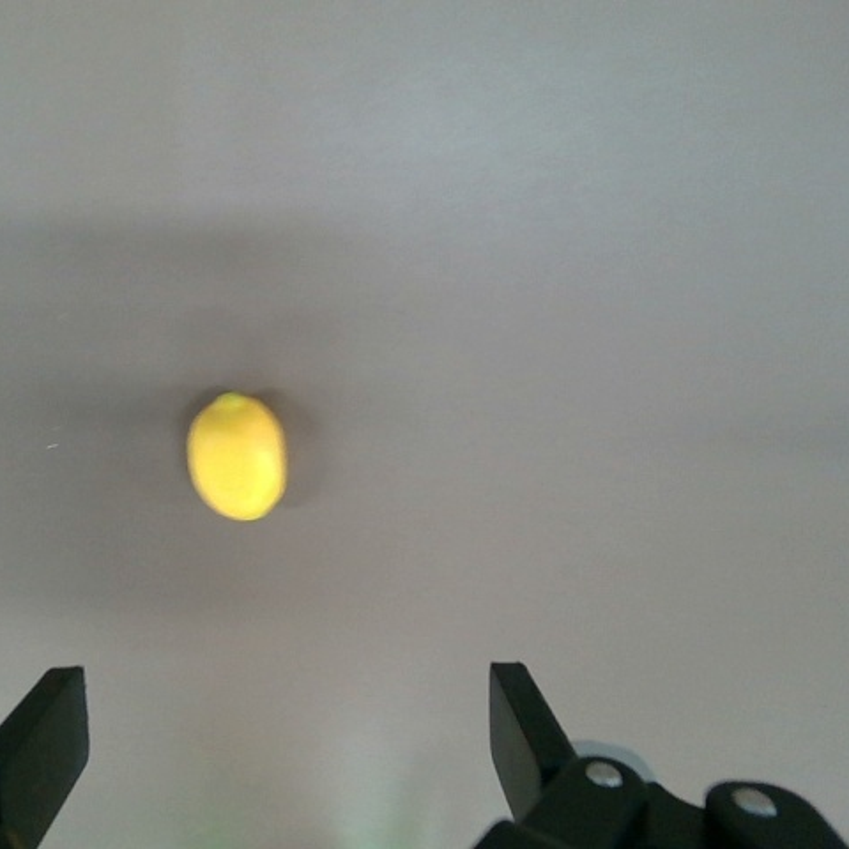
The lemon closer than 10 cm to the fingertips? nope
